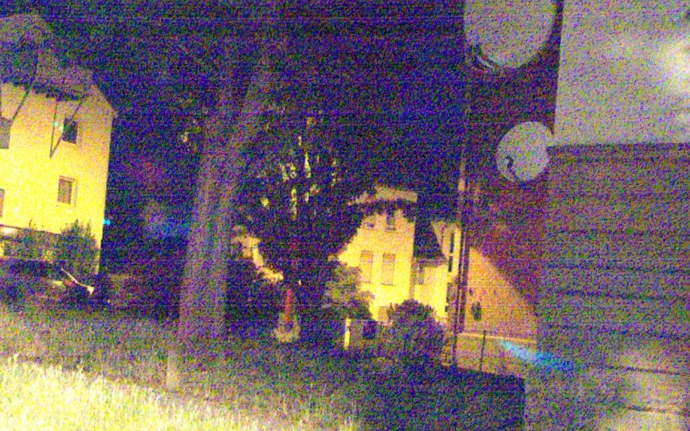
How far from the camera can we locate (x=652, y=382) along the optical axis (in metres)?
7.04

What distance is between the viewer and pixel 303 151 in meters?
21.4

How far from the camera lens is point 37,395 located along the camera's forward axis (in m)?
7.44

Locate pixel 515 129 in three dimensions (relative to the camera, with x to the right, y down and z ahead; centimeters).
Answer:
(174, -85, 861)

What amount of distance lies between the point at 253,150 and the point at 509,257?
10886mm

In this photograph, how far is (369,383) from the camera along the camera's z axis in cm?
1235

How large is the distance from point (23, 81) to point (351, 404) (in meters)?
26.3

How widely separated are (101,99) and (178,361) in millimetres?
30073

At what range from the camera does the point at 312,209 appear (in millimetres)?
23517

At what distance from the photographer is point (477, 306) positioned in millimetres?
22165

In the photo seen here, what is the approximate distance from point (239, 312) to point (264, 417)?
12.0 metres

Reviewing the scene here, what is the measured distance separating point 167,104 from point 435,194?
1049 inches

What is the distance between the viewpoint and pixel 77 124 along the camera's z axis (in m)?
36.1

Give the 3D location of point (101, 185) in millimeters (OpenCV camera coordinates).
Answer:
(-11697, -1408, 37321)

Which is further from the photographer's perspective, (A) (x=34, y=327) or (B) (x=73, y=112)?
(B) (x=73, y=112)

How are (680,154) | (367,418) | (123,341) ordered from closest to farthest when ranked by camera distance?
(680,154)
(367,418)
(123,341)

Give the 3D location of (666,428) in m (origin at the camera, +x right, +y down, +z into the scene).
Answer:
(2.69, 1.74, 6.90)

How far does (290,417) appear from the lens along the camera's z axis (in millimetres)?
8668

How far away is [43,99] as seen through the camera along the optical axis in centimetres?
3396

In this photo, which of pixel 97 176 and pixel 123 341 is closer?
pixel 123 341

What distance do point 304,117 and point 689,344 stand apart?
775cm

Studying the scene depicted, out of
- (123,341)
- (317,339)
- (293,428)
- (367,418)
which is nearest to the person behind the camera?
(293,428)

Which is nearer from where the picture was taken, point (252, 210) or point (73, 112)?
point (252, 210)
